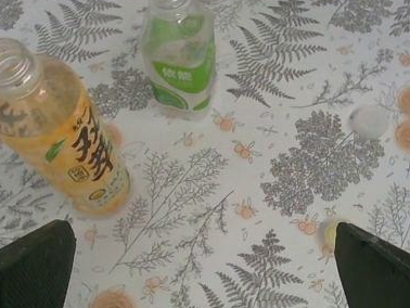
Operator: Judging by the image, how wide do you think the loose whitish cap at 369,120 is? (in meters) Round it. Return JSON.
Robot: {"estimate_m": 0.04}
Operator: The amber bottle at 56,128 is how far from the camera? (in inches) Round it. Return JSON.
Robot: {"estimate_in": 10}
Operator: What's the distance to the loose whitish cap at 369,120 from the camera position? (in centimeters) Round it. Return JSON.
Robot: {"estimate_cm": 43}
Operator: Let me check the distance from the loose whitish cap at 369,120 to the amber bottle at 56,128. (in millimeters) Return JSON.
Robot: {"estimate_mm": 310}
